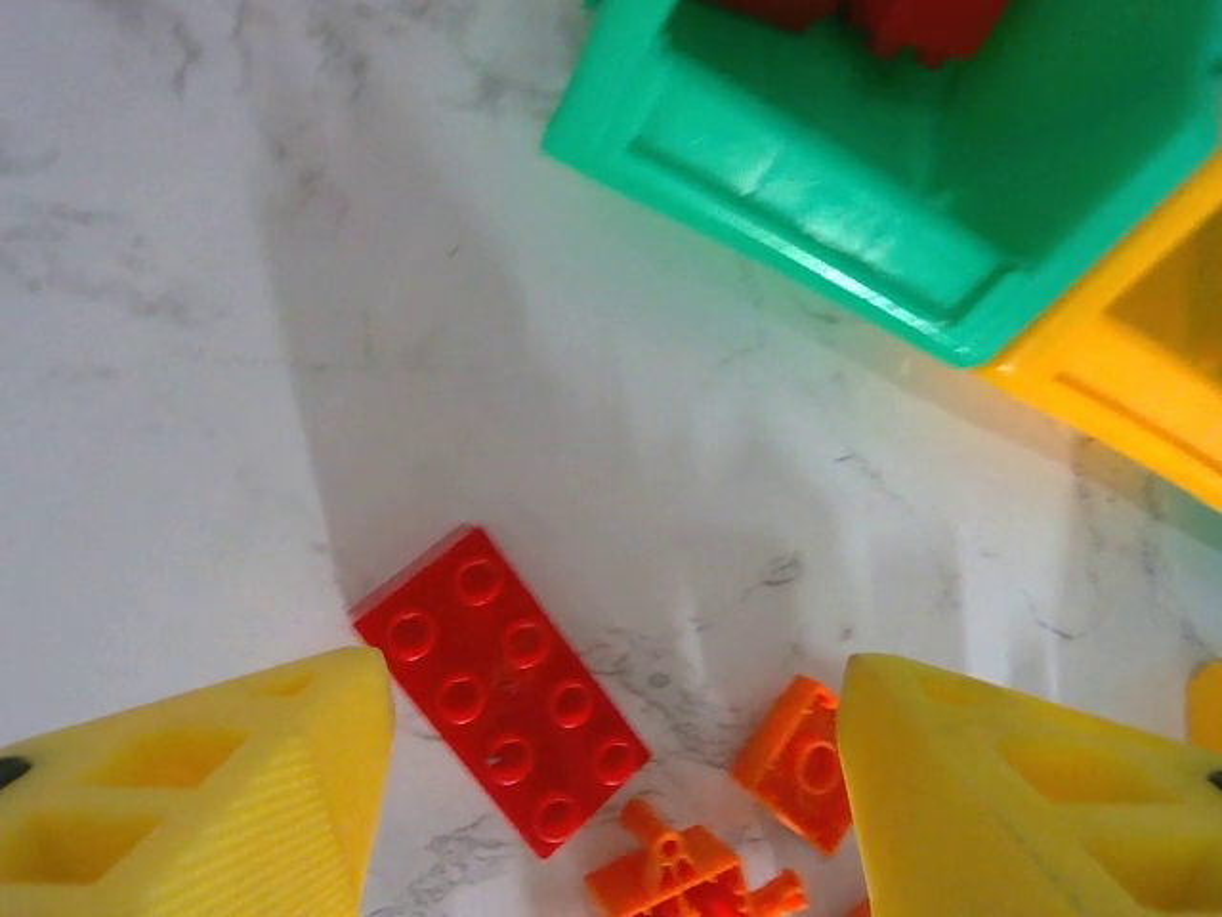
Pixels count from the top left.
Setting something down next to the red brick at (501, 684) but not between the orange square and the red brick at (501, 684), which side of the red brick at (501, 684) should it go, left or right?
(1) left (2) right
(1)
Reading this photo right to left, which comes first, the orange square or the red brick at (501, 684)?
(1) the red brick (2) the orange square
(2)
